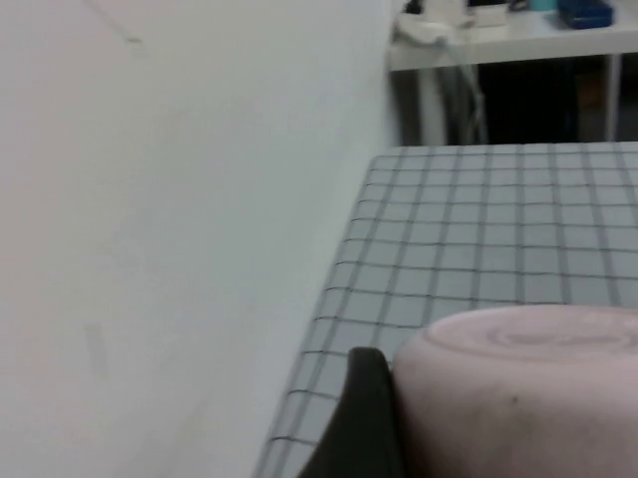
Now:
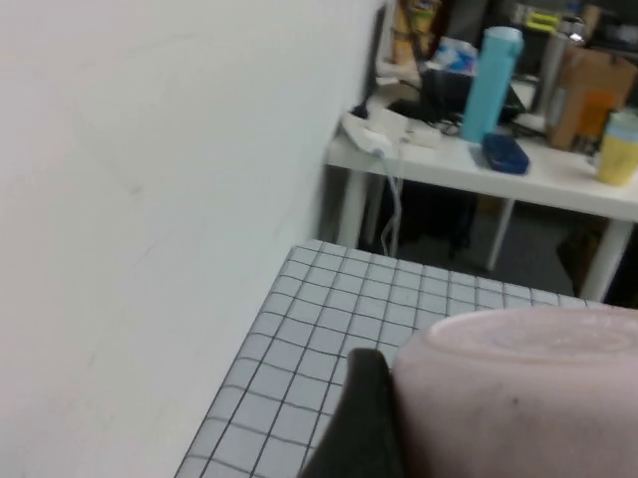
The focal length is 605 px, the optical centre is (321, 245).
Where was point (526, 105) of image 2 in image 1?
out of view
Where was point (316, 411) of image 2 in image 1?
[425, 297]
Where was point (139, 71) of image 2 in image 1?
out of view
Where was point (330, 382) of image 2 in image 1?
[435, 269]
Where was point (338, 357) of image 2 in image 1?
[439, 245]
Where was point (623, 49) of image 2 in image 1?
out of view
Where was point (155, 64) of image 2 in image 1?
out of view
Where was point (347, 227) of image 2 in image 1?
[429, 135]
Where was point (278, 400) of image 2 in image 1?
[383, 294]
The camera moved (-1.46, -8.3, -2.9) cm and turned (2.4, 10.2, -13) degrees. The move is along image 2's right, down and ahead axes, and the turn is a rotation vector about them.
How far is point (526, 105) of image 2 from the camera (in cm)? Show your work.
Same point in image 1: out of view, so can't triangulate
Estimated depth ≈ 132.4 cm
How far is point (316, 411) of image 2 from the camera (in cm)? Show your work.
Same point in image 1: (425, 297)
Lens distortion: small
With the camera's turn undone = (425, 297) rotated by (-2.4, -10.2, 13) degrees = (300, 331)
Shift in y = 331 − 411 = -80 px
Pixels from centre = 331 − 245 = 86 px
Depth = (focal length × move down − pixels from centre × move ahead) ÷ shift = (605 × (-8.3) − 86 × (-2.9)) ÷ (-80) = (-5021.5 − (-249.4)) ÷ (-80) = -4772.1 ÷ (-80) = 59.7 cm
